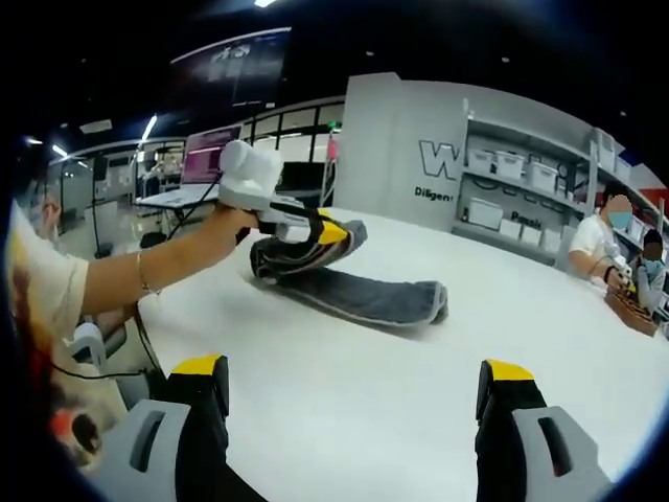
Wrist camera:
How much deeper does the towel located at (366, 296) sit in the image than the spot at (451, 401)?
Looks like 164 mm.
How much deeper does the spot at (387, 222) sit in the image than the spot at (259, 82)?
Looks like 614 mm.
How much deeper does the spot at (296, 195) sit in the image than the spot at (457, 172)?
Looks like 401 mm.
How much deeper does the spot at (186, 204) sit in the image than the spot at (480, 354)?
Looks like 243 mm.
